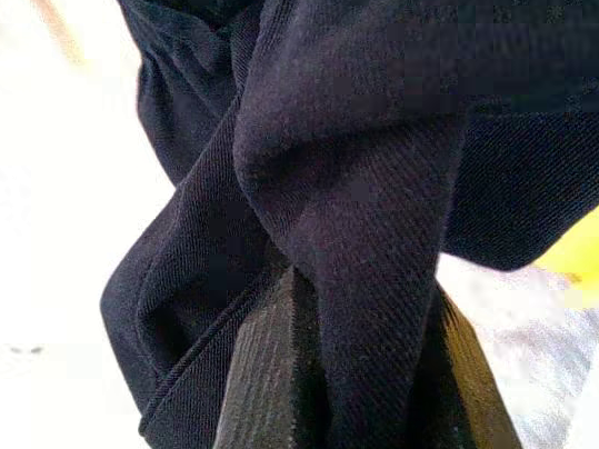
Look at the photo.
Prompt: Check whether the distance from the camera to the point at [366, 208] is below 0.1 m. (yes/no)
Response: Yes

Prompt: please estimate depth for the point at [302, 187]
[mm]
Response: 66 mm

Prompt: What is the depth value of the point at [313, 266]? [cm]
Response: 6.5 cm

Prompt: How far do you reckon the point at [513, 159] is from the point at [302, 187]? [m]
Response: 0.044 m

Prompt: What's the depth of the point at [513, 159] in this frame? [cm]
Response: 8.3 cm

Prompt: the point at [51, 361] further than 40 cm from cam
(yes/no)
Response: Yes

